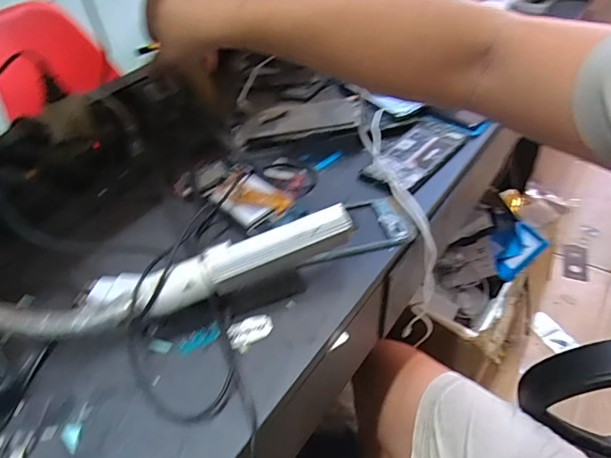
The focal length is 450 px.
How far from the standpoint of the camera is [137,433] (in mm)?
361

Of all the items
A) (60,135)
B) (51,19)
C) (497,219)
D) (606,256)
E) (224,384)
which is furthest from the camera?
(606,256)

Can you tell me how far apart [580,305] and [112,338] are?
133.8cm

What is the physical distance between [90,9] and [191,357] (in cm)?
226.4

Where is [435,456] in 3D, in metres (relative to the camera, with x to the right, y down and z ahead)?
(0.156, 0.274, 0.546)

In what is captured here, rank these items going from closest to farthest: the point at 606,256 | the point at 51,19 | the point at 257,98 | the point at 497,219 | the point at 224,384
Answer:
the point at 224,384
the point at 257,98
the point at 497,219
the point at 51,19
the point at 606,256

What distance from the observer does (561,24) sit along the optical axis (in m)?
0.324

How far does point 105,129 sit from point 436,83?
436 mm

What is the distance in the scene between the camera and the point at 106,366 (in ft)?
1.312

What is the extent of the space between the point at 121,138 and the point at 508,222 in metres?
0.926

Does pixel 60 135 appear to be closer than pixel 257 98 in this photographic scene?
Yes

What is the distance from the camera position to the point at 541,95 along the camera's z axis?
34.0cm

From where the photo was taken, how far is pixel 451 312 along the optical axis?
1.086 meters

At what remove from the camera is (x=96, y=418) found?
37.1 cm

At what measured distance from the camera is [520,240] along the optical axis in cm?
109.1

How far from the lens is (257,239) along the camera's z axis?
41.2 cm

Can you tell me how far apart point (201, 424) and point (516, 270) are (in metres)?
0.895

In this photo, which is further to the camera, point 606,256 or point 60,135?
point 606,256

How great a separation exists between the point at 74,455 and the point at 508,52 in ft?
1.479

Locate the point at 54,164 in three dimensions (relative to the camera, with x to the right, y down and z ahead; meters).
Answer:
(-0.297, -0.076, 0.536)

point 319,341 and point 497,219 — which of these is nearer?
point 319,341

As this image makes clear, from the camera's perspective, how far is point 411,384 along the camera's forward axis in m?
0.655

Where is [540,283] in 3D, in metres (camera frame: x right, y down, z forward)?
(0.666, 0.155, 1.285)
